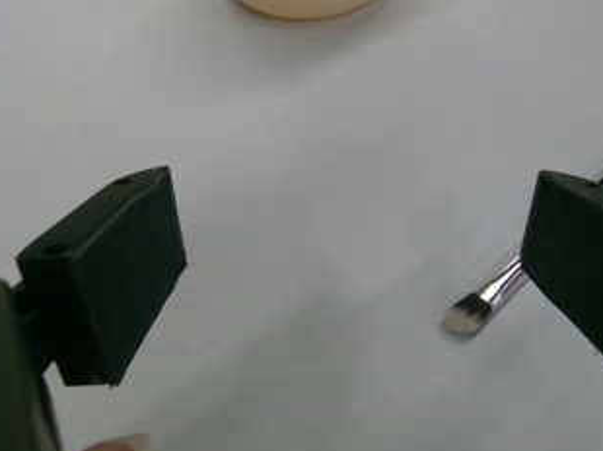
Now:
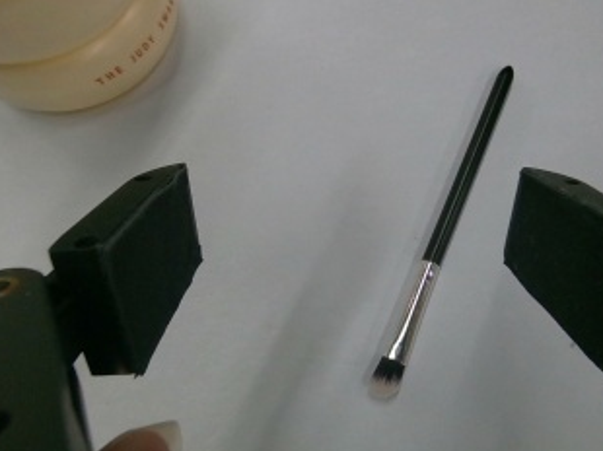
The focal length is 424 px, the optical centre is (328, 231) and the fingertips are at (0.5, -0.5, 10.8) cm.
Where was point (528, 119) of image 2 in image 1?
out of view
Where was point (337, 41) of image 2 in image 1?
[523, 40]
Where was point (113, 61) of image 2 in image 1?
out of view
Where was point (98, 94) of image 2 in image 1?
[307, 8]
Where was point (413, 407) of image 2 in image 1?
[495, 354]
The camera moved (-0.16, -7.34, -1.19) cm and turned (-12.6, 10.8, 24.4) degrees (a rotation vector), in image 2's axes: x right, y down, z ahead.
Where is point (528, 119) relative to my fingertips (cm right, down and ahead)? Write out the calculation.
Match in image 1: out of view, so can't triangulate
Depth by eye ≈ 19.2 cm
Right of the camera = (x − centre x) × depth ÷ focal length = (528 − 328) × 19.2 ÷ 424 = 9.1 cm
Down from the camera = (y − centre y) × depth ÷ focal length = (119 − 231) × 19.2 ÷ 424 = -5.1 cm
From the fingertips = (right, down, depth) − fingertips = (9.1, -5.1, 19.2) − (0.5, -0.5, 10.8) = (8.6, -4.6, 8.4) cm
Is that point where the fingertips would close? no
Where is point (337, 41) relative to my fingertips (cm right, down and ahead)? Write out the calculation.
Match in image 1: (523, 40)
Lens distortion: small
Without the rotation = (523, 40) rotated by (12.6, -10.8, -24.4) degrees = (333, -127)
Disparity in y = -127 − 41 = -168 px
Pixels from centre = -127 − 231 = -358 px
Depth = (focal length × move down − pixels from centre × move ahead) ÷ disparity = (424 × (-7.34) − (-358) × (-1.19)) ÷ (-168) = (-3112.16 − 426.02) ÷ (-168) = -3538.18 ÷ (-168) = 21.1 cm
Right of the camera = (x − centre x) × depth ÷ focal length = (337 − 328) × 21.1 ÷ 424 = 0.4 cm
Down from the camera = (y − centre y) × depth ÷ focal length = (41 − 231) × 21.1 ÷ 424 = -9.5 cm
From the fingertips = (right, down, depth) − fingertips = (0.4, -9.5, 21.1) − (0.5, -0.5, 10.8) = (-0.1, -9.0, 10.3) cm
Is that point where the fingertips would close? no
